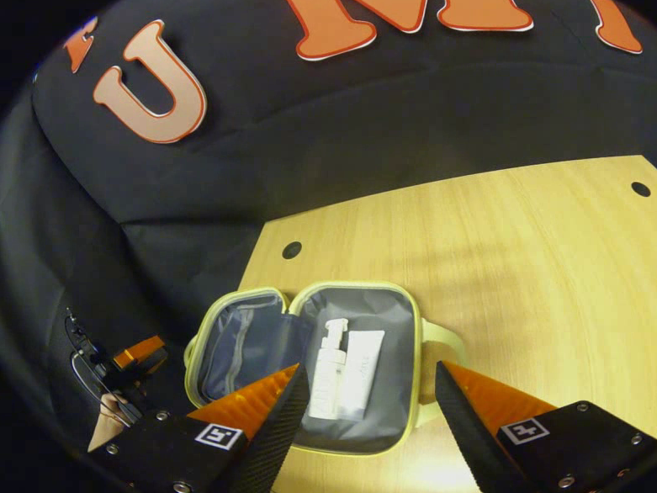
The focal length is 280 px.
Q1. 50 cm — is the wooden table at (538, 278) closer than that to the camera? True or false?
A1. True

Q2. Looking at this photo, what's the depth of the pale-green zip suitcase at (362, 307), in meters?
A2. 0.427 m

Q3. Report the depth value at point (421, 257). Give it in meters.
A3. 0.486 m

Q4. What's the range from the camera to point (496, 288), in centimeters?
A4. 37.5 cm

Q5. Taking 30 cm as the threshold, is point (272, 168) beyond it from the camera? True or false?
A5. True

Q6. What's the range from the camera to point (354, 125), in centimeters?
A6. 44.5 cm

